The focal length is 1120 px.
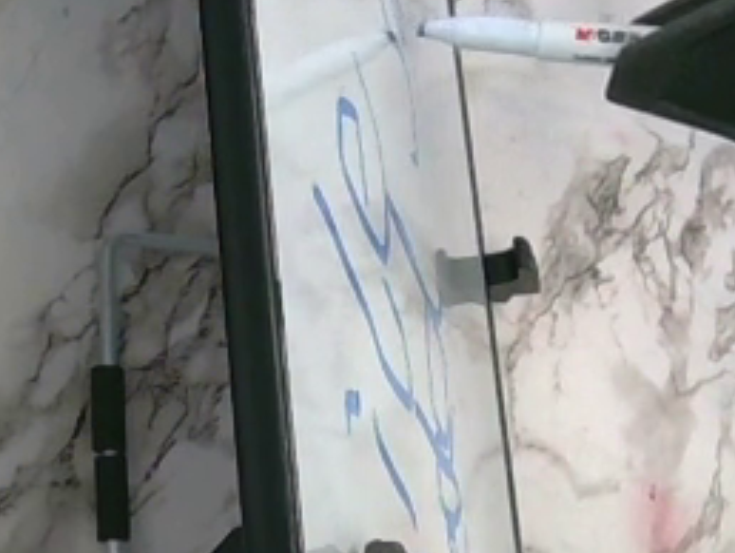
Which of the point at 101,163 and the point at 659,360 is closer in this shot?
the point at 101,163

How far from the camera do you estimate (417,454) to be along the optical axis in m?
0.203

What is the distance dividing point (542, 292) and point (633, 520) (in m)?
0.103

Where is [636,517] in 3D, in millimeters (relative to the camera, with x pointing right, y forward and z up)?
(113, 461, -101)

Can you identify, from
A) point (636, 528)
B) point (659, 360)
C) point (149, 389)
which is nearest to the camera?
point (149, 389)

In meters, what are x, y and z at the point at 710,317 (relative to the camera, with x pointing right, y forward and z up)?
(0.161, 0.526, -0.020)

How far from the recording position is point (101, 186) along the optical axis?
1.200ft

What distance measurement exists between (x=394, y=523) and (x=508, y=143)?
13.03 inches

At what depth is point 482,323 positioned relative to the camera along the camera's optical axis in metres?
0.428

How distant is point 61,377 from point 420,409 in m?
0.161

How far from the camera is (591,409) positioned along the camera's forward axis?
0.465 meters

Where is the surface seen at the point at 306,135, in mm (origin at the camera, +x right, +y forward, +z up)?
(-8, 152, 18)

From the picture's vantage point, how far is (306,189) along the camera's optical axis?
14.6 centimetres

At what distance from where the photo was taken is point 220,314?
0.376 m

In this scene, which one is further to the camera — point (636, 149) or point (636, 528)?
point (636, 149)

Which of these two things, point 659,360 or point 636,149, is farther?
point 636,149

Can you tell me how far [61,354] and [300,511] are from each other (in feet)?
0.785

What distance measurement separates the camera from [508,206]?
47.2 cm

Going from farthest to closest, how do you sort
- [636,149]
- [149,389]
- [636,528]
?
[636,149] > [636,528] > [149,389]

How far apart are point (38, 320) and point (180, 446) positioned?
5.9 cm

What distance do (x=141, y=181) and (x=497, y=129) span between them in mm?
169

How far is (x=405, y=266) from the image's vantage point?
226 millimetres

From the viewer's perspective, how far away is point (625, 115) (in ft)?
1.744
